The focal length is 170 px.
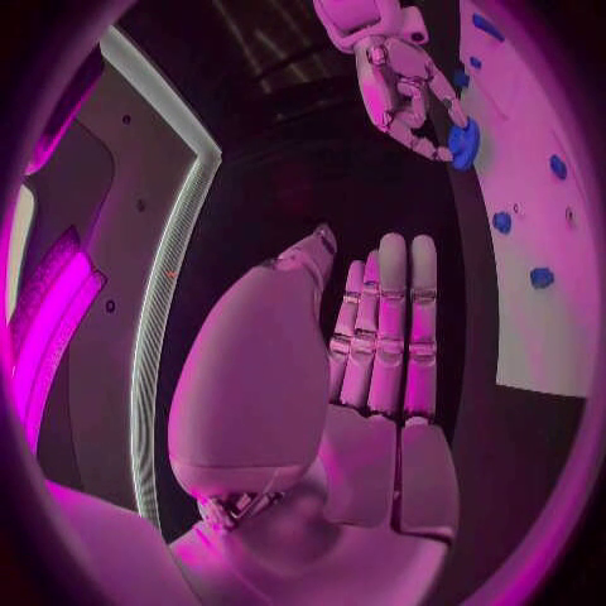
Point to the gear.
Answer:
(463, 144)

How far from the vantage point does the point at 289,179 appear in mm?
912

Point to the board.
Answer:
(535, 190)

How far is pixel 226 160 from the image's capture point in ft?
4.485
